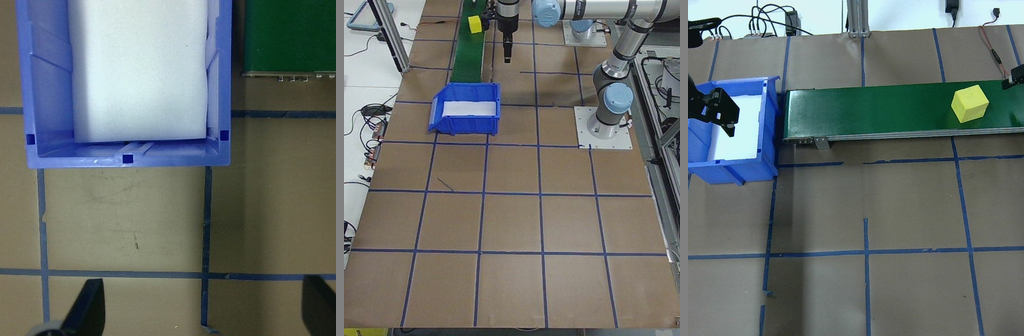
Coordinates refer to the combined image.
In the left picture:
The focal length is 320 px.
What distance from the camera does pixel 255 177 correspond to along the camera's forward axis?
46.1cm

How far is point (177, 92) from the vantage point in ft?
1.356

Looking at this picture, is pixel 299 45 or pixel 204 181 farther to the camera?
pixel 204 181

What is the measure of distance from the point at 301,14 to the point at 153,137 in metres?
0.222

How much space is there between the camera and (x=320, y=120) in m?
0.444

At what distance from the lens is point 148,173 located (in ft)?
1.535

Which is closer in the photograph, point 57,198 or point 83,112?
point 83,112

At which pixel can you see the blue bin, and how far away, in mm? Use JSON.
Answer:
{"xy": [125, 158], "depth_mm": 324}

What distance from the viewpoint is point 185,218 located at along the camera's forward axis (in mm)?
475

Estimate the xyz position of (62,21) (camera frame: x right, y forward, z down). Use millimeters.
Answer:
(-125, 388, -174)

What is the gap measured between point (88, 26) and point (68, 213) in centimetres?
26.1

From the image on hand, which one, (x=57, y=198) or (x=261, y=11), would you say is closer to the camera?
(x=261, y=11)

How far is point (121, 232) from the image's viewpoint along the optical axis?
0.484m

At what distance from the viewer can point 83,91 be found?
0.418 metres

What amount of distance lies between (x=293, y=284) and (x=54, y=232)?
0.368 meters

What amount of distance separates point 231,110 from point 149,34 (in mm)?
148

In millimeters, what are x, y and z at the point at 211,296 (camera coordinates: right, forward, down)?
(67, 491, 196)

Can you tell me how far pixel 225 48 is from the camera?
0.308 metres
